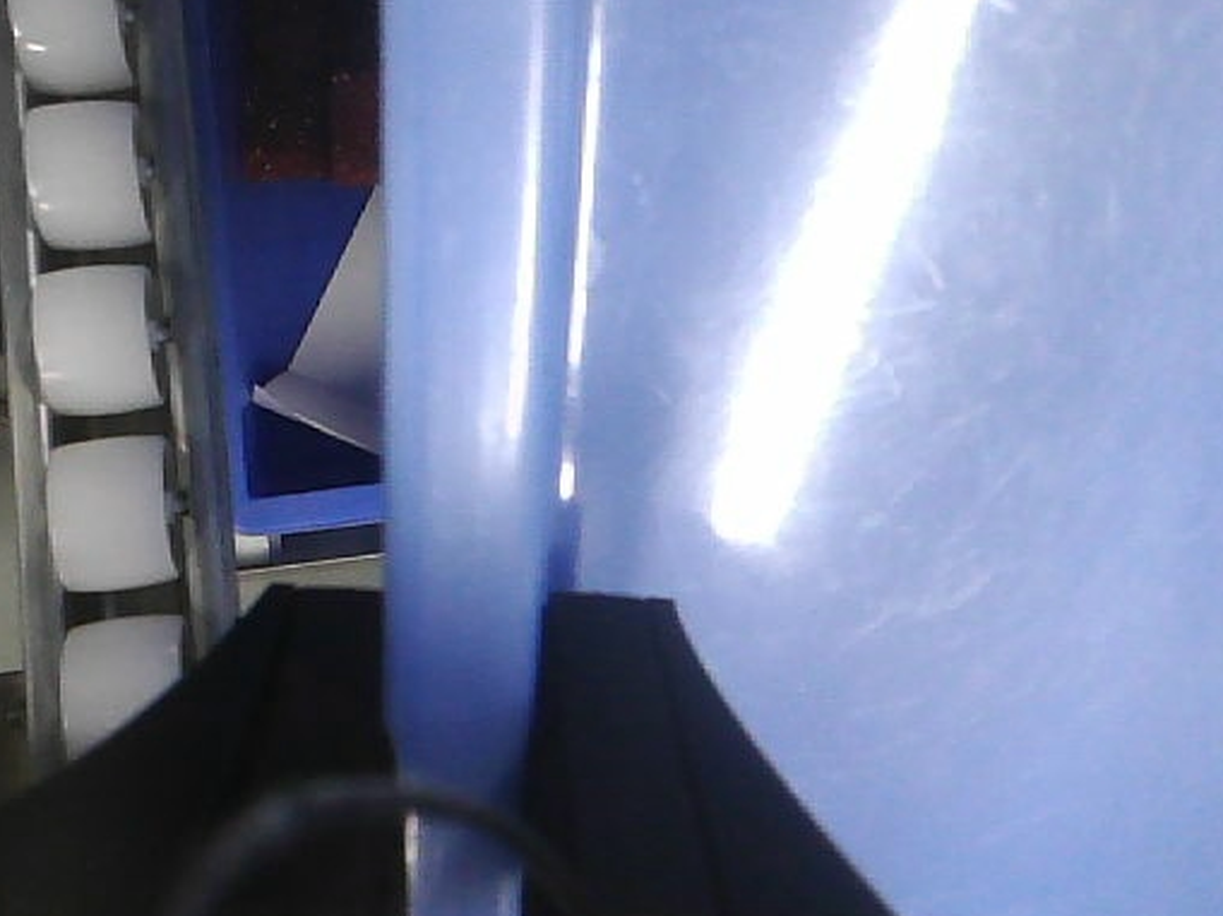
From the lens, the white rollers at (92, 337) is about ten inches away.
Measured from the camera, the blue tray at (904, 498) is six inches away.
Measured across, the white rollers at (92, 337) comes to one inch.
